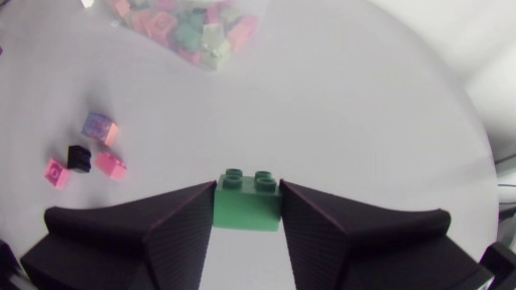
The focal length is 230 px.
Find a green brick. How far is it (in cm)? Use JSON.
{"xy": [247, 203], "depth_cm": 9.5}
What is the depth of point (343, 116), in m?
0.327
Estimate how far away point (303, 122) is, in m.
0.315
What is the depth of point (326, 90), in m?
0.340
